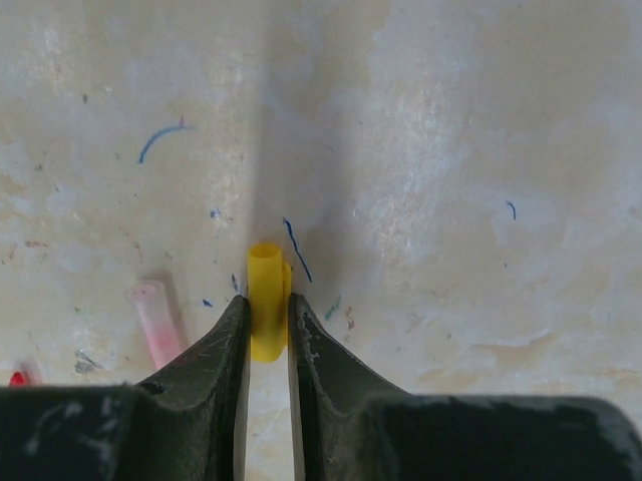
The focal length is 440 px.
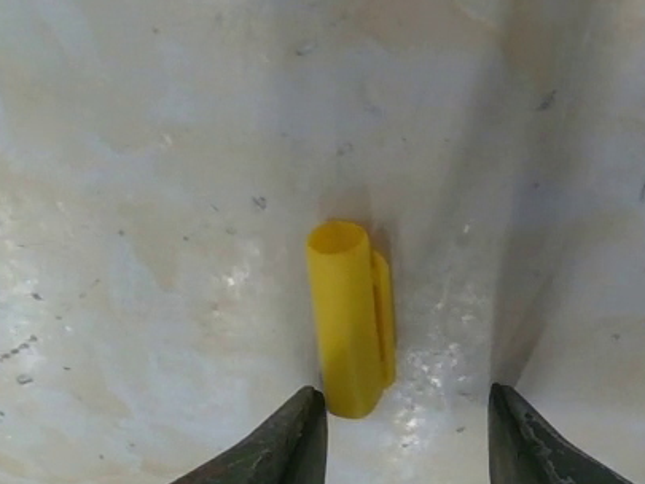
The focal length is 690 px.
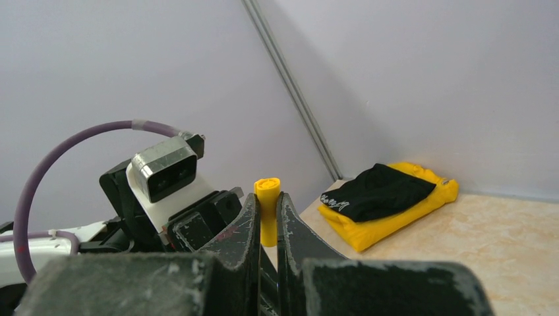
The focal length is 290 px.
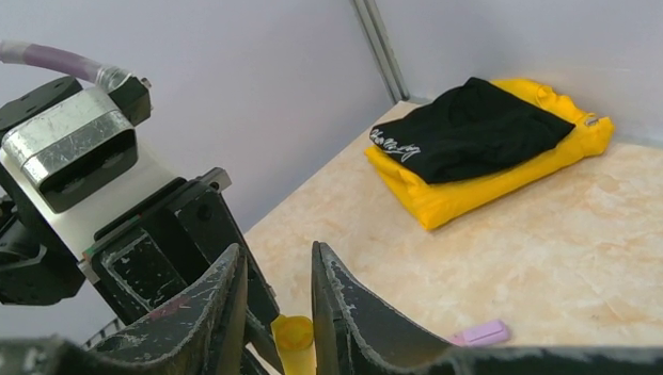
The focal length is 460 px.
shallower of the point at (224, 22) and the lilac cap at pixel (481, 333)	the lilac cap at pixel (481, 333)
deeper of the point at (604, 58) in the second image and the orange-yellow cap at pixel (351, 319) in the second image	the orange-yellow cap at pixel (351, 319) in the second image
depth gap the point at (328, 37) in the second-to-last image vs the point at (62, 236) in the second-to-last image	17.0 inches
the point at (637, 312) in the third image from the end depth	4.9 inches
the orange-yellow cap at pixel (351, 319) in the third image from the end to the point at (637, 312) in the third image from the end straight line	2.2 inches
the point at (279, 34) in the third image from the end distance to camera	4.1 inches
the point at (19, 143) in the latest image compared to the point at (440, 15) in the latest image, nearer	the point at (19, 143) in the latest image
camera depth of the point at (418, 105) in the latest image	38.8 inches
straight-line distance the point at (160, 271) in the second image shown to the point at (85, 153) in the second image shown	1.0 inches
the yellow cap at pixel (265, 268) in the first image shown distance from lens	5.3 inches
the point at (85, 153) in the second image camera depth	4.8 inches
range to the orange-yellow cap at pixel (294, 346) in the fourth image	5.6 inches
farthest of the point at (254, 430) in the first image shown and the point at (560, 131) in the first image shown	the point at (254, 430) in the first image shown
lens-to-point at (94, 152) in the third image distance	27.8 inches
